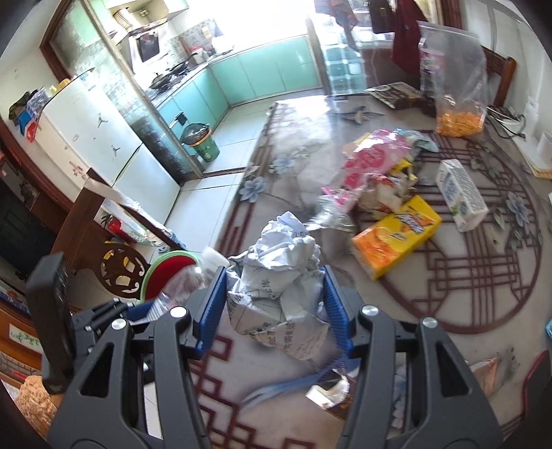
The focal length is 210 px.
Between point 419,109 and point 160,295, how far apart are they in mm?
676

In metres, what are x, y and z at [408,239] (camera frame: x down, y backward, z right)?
(0.030, -0.235, 0.173)

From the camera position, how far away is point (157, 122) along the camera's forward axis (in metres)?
1.371

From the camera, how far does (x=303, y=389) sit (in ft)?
0.669

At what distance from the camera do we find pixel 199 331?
68 mm

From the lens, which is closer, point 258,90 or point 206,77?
point 206,77

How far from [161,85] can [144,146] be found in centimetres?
96.3

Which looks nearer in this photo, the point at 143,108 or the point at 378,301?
the point at 378,301

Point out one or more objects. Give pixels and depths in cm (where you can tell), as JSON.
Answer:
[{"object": "bin", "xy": [169, 273]}, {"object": "carved wooden chair", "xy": [117, 273], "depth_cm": 49.9}, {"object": "torn brown packet", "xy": [331, 394], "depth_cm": 17.0}, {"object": "white carton", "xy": [461, 193]}, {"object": "patterned table", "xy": [483, 294]}, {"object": "yellow box", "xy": [397, 235], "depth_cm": 24.5}]

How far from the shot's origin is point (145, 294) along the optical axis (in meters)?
0.483

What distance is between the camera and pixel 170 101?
1679mm

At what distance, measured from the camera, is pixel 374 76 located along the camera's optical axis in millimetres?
827

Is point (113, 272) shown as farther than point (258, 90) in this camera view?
No

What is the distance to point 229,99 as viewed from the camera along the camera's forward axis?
2575 mm

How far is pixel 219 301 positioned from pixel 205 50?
131.63 inches

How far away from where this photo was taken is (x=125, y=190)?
4.277 feet

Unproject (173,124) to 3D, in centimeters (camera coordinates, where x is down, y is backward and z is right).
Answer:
(-90.1, -176.4, -98.7)

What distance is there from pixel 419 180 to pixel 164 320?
406mm
